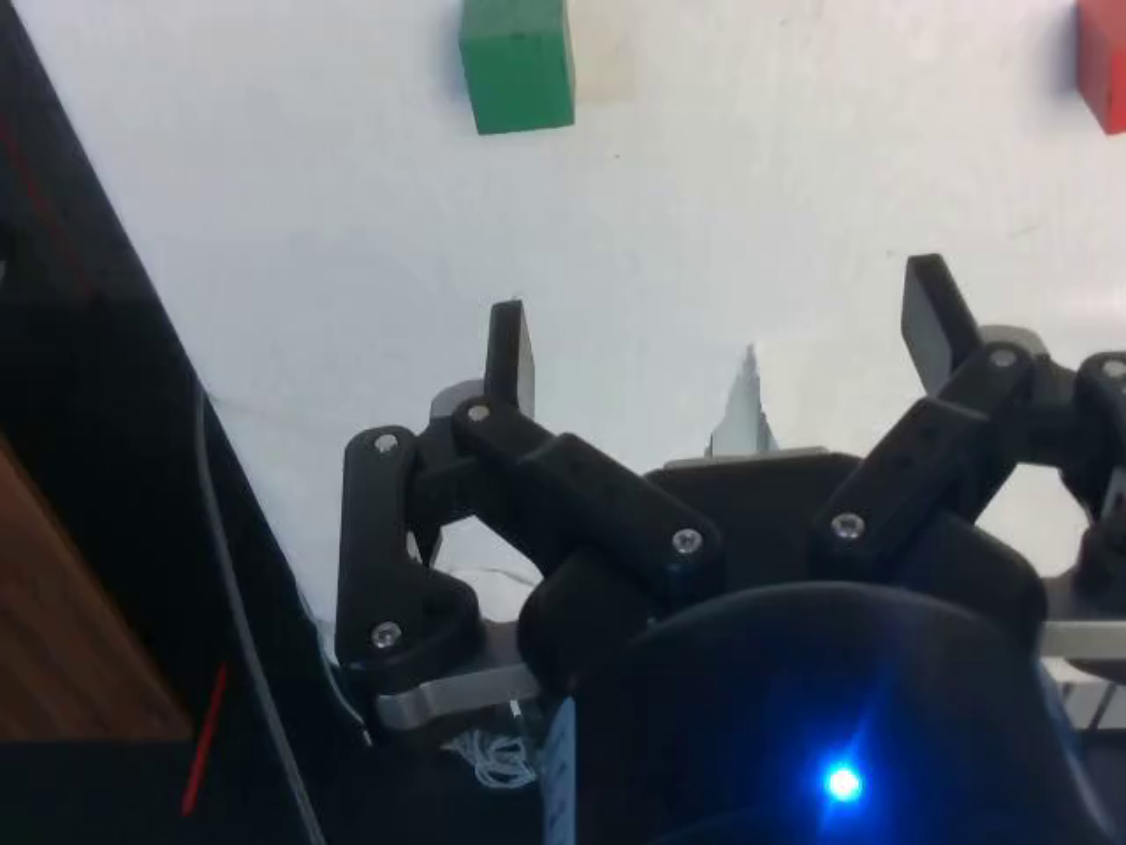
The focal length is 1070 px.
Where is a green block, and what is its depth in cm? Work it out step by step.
Pixel: (518, 66)
Endpoints: (464, 68), (572, 59)
Span in the image = sqrt((572 - 464)^2 + (68 - 59)^2) = 108 px
Real span ≈ 5.1 cm
Depth = focal length * real span / span in the image = 1070 * 5.1 / 108 = 50.5 cm
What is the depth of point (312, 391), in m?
0.732
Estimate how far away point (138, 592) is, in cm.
200.7
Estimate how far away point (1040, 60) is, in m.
0.547
